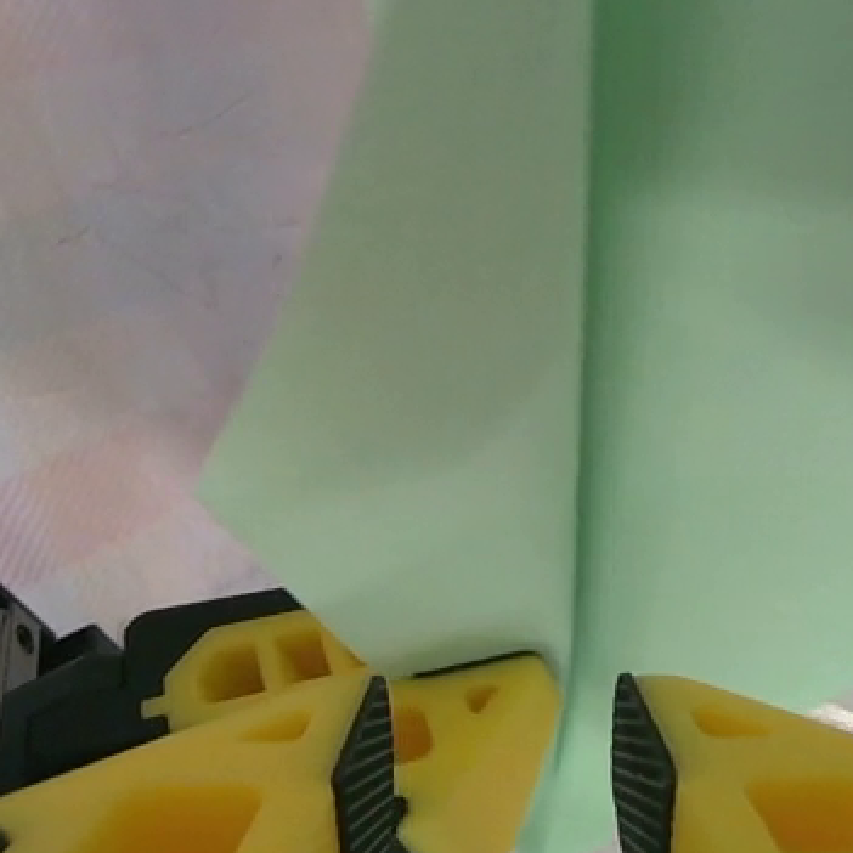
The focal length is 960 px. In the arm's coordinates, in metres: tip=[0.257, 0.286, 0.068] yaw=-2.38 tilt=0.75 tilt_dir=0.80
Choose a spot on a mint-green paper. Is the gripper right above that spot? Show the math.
Mint-green paper: at (708, 25)
Where the gripper would land: (792, 465)
Gap right in the picture: about -0.018 m
Gap up in the picture: about 0.056 m
Picture right, in the arm's axes = (cos(yaw), sin(yaw)) = (cos(-2.38), sin(-2.38)) = (-0.724, -0.690)
Picture up, in the arm's axes = (-sin(yaw), cos(yaw)) = (0.690, -0.724)
Move = gap right * picture right + gap up * picture up = -0.018 * (-0.724, -0.690) + 0.056 * (0.690, -0.724) = (0.052, -0.028) m
Goal = tip + move = (0.257, 0.286) + (0.052, -0.028) = (0.309, 0.258) m
Length of the move = sqrt(0.052^2 + (-0.028)^2) = 0.059 m
Lined up (within 0.02 m)? 0.059 >= 0.02, so no
